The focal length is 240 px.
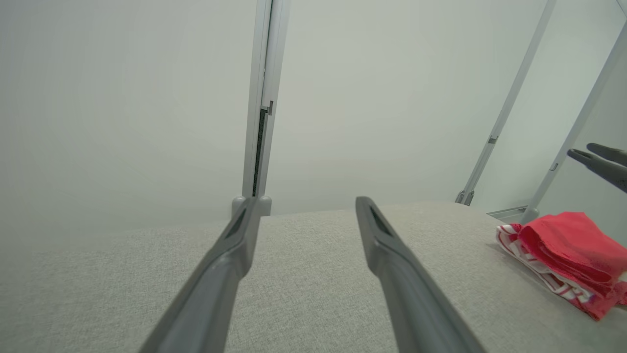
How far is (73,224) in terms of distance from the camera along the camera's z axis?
0.518 metres

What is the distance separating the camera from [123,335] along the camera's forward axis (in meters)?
0.173

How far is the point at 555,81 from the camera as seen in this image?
41.30 inches

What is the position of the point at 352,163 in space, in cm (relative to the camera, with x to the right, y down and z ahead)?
(13.1, -8.2, 78.9)

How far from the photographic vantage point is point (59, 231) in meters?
0.511

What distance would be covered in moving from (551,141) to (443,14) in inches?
43.15

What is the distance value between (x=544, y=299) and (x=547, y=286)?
3.2 cm

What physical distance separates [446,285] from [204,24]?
622 mm

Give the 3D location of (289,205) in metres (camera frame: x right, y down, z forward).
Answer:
(-0.076, 0.054, 0.758)

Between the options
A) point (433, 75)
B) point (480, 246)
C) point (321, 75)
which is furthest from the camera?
point (433, 75)

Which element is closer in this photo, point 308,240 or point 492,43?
point 308,240

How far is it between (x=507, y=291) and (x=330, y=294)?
0.821ft

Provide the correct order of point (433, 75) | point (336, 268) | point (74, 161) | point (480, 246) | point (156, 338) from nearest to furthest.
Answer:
point (156, 338) < point (336, 268) < point (480, 246) < point (74, 161) < point (433, 75)

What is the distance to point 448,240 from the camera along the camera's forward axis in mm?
411

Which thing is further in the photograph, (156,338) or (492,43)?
(492,43)

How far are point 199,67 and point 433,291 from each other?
1.937 ft

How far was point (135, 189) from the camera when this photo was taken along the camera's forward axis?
1.795ft

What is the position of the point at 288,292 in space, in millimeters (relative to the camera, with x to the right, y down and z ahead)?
(-25, 105, 238)

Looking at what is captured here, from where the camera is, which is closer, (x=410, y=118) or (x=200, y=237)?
(x=200, y=237)

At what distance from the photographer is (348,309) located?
23.2 centimetres

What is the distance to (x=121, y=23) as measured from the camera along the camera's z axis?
1.367ft

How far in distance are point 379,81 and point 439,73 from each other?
24.5 cm

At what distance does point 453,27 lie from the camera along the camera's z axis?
0.724 meters
